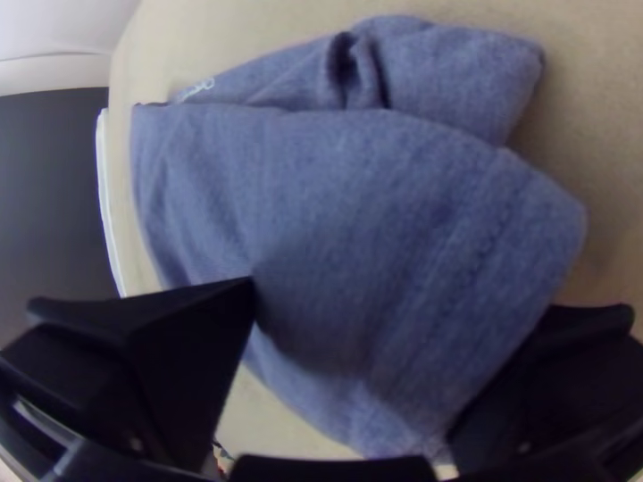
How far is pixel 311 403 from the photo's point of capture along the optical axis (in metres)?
0.108

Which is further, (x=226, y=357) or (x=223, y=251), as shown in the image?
(x=223, y=251)

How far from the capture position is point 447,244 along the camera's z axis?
0.060m

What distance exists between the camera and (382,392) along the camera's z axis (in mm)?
77

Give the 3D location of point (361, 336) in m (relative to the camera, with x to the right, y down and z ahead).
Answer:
(0.010, 0.025, 0.078)

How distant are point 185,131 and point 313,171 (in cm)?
10.3

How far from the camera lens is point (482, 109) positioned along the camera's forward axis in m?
0.064

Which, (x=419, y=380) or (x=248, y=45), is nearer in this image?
(x=419, y=380)

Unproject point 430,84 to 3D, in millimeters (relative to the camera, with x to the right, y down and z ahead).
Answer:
(30, -42, 72)

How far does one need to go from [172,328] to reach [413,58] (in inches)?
3.65

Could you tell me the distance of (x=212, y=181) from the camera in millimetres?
131

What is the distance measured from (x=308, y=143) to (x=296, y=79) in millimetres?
34

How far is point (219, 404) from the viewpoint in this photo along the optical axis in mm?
75

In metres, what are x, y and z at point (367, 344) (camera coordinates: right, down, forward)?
(0.012, 0.028, 0.077)

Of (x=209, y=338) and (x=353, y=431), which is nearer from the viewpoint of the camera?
(x=209, y=338)

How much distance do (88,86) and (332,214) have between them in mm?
1742

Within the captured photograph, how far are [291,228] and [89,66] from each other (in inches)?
53.07

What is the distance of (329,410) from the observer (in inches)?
3.99

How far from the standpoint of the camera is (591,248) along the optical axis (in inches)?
2.36

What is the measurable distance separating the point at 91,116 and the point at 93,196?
41.8cm

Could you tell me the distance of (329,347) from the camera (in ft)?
0.285

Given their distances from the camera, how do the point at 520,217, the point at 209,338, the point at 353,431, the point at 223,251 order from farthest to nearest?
the point at 223,251 → the point at 353,431 → the point at 209,338 → the point at 520,217

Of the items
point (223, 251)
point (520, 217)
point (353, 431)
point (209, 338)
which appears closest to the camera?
point (520, 217)
